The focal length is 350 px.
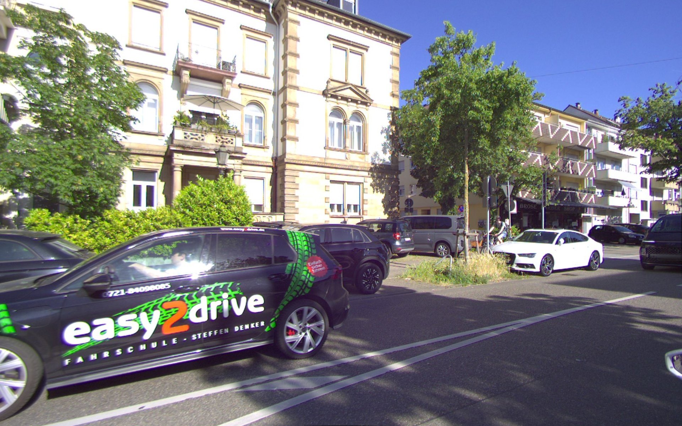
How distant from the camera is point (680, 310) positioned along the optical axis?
19.1 feet

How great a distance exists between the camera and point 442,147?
1149 centimetres

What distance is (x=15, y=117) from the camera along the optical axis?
13.0m

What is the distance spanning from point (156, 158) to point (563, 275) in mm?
17139

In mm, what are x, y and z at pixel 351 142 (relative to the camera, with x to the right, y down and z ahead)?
(482, -4194, 20751)

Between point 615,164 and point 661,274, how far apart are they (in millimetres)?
38788

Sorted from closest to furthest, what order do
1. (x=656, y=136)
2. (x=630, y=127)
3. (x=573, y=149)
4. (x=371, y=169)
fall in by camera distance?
(x=371, y=169) → (x=656, y=136) → (x=630, y=127) → (x=573, y=149)

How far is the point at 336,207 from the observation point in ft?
68.0

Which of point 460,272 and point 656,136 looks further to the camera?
point 656,136

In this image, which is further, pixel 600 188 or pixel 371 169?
pixel 600 188

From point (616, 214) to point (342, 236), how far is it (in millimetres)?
47947

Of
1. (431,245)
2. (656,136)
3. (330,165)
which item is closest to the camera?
(431,245)

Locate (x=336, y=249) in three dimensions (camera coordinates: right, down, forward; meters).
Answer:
(-0.09, 0.40, 4.38)

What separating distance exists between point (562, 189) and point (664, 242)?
2211 centimetres

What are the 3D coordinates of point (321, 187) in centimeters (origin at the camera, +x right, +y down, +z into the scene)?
(-125, -148, 1944)

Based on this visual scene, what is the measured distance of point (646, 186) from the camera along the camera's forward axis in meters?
45.0

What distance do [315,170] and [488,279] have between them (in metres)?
11.9

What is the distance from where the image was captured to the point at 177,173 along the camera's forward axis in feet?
51.2

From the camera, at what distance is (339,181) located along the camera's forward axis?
20326mm

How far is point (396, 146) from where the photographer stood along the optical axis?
22.3 meters

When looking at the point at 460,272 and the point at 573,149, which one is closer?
the point at 460,272

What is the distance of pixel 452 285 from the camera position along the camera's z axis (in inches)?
341

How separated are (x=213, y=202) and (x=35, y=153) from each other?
494cm
